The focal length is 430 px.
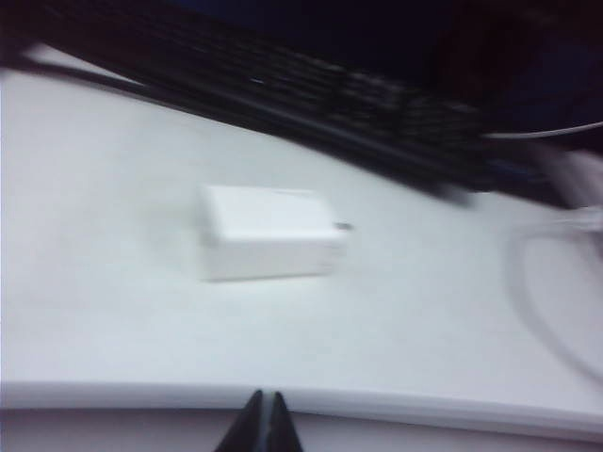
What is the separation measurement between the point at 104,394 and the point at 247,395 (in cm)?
5.5

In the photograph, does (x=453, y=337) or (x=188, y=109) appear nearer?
(x=453, y=337)

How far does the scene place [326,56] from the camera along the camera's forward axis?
1.478 feet

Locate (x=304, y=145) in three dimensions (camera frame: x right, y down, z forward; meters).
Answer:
(-0.004, -0.070, 0.367)

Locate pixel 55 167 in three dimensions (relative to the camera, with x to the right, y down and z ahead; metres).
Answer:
(-0.146, -0.035, 0.247)

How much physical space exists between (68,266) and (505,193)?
381 millimetres

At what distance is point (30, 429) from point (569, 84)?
63.9 centimetres

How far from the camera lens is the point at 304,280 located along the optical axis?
9.33 inches

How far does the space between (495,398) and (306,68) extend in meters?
0.327

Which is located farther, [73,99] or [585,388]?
[73,99]

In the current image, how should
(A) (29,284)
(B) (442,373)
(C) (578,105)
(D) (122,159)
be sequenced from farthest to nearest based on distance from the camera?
1. (C) (578,105)
2. (D) (122,159)
3. (B) (442,373)
4. (A) (29,284)

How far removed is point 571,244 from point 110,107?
1.295 feet

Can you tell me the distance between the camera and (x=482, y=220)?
1.184ft

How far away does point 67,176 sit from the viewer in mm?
244

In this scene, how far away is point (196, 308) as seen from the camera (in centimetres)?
20.0

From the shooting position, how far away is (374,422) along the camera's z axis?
213 mm

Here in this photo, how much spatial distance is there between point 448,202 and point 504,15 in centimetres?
19.8

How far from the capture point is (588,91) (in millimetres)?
553

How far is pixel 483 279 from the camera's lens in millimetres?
293

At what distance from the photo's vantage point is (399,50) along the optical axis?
529mm

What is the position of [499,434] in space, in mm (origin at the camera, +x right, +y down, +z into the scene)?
(102, 111, 231)

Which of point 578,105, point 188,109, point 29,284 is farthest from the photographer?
point 578,105
